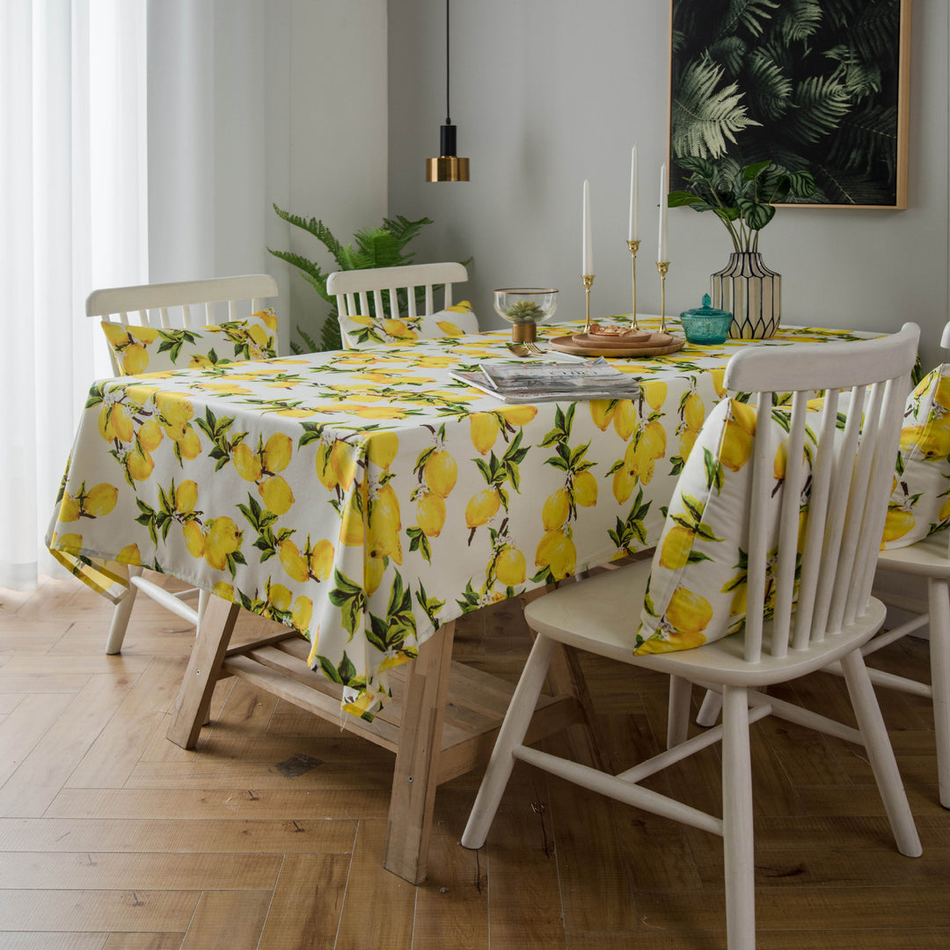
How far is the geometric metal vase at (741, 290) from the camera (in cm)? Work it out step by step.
Edge pixels: (746, 252), (746, 339)
Real span ≈ 20.5 cm
Apparent span = 339 - 252 = 87 px
Focal length ≈ 1040 px
Depth = focal length × real span / apparent span = 1040 × 20.5 / 87 = 245.1 cm
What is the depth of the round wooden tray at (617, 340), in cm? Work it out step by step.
Edge pixels: (572, 340), (663, 339)
Real span ≈ 18.7 cm
Apparent span = √((663 - 572)² + (340 - 339)²) = 91 px
Depth = focal length × real span / apparent span = 1040 × 18.7 / 91 = 213.7 cm
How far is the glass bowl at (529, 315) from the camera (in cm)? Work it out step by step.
Edge pixels: (494, 306), (556, 306)
Real span ≈ 13.7 cm
Apparent span = 556 - 494 = 62 px
Depth = focal length × real span / apparent span = 1040 × 13.7 / 62 = 229.8 cm
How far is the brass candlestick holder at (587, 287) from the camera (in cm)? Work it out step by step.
Edge pixels: (589, 273), (584, 332)
Real span ≈ 12.7 cm
Apparent span = √((589 - 584)² + (332 - 273)²) = 59 px
Depth = focal length × real span / apparent span = 1040 × 12.7 / 59 = 223.9 cm
